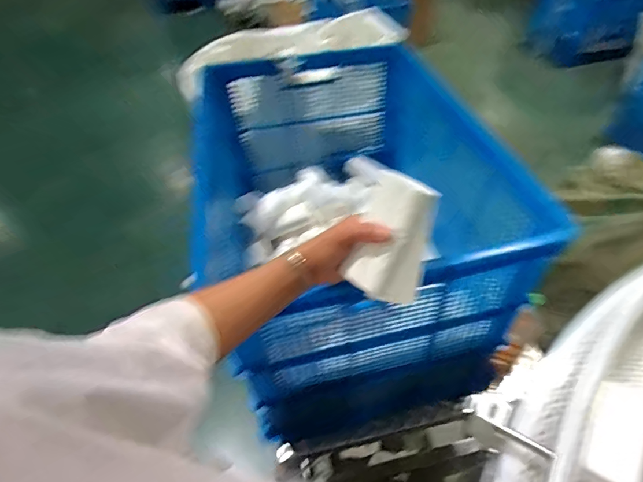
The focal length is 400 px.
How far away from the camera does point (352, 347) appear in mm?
673

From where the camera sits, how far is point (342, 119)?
46.78 inches

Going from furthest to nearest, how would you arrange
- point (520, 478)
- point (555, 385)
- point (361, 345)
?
point (361, 345), point (555, 385), point (520, 478)

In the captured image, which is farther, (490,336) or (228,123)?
(228,123)

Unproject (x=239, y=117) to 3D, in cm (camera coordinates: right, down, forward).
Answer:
(-21.8, -33.3, 109.5)

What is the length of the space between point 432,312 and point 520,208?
0.68 m

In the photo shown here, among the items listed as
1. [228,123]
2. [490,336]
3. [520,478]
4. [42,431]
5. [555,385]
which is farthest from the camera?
[228,123]

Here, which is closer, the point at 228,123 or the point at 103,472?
the point at 103,472

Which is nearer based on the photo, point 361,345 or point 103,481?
point 103,481

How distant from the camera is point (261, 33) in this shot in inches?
76.62

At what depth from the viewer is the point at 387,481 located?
46.26 inches

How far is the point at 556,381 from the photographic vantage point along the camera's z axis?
0.56 m

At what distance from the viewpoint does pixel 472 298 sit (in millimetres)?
646

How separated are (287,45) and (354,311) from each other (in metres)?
1.92

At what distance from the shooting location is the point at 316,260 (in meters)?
0.44

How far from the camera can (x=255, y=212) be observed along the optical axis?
1015 millimetres

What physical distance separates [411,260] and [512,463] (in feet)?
1.01

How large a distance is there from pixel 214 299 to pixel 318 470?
0.99 m

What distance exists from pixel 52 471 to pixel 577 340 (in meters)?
0.66

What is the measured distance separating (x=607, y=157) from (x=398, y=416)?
965mm

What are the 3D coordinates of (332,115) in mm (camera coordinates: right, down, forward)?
(34, -368, 1169)

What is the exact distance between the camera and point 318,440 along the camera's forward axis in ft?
2.84

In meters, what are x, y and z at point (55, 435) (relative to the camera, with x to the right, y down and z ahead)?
(-0.118, 0.087, 0.189)
